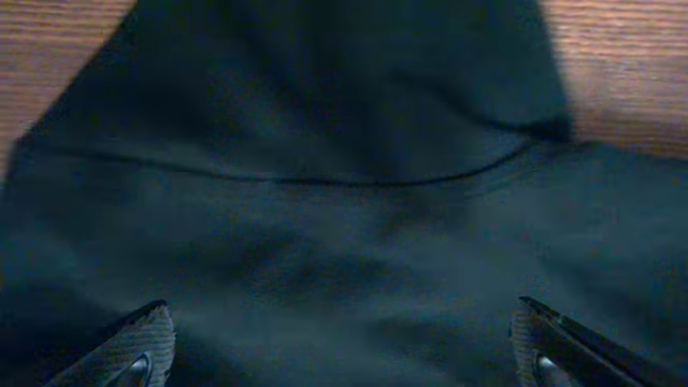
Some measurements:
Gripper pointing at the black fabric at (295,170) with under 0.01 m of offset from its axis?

no

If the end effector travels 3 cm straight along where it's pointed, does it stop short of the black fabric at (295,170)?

yes

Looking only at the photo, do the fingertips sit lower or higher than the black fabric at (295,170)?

lower

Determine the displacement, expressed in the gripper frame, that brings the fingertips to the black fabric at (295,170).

left by 0.018 m, up by 0.021 m and forward by 0.055 m

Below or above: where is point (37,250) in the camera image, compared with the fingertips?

above

